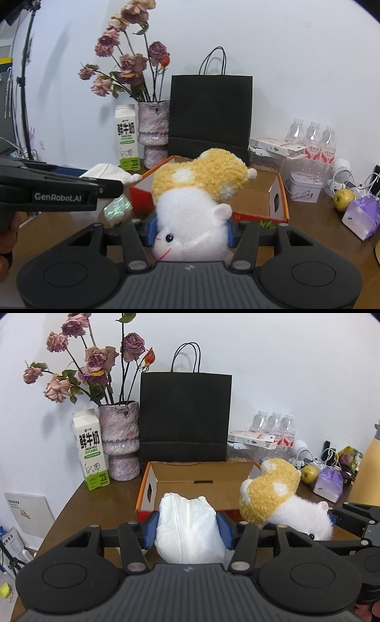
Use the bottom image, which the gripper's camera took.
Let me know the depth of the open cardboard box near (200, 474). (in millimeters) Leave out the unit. 533
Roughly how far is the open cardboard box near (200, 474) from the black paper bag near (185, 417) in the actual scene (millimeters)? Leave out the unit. 174
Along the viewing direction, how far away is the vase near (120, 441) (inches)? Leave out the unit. 18.4
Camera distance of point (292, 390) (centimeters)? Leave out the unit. 54.8
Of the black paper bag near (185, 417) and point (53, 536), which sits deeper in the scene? black paper bag near (185, 417)
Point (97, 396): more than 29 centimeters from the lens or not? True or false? True.
